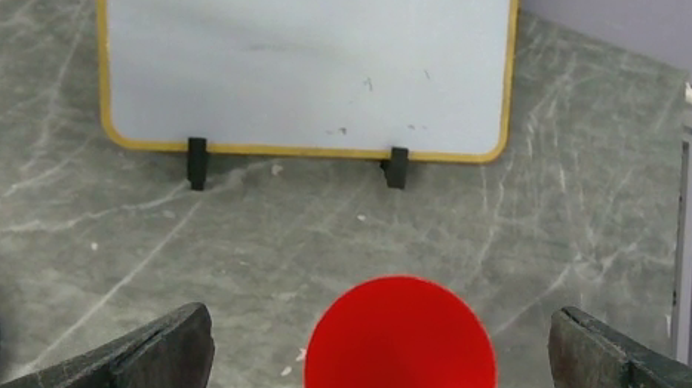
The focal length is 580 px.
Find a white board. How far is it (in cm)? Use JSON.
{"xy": [274, 24], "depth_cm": 41.4}
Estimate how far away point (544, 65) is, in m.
0.550
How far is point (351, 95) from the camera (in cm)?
43.5
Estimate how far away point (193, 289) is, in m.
0.407
